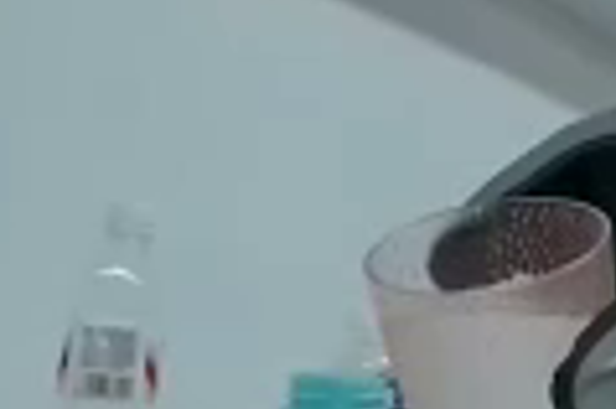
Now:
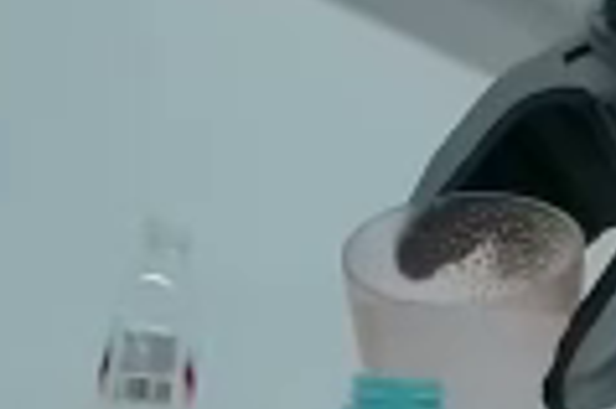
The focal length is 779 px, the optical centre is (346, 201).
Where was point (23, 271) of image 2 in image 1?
out of view
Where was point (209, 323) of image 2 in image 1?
[174, 317]
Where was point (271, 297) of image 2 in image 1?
[247, 288]
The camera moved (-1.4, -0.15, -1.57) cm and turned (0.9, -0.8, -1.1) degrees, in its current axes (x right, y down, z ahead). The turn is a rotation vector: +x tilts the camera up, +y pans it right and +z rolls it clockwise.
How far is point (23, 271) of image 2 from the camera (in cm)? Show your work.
Same point in image 1: out of view, so can't triangulate
Depth by eye ~ 62.3 cm
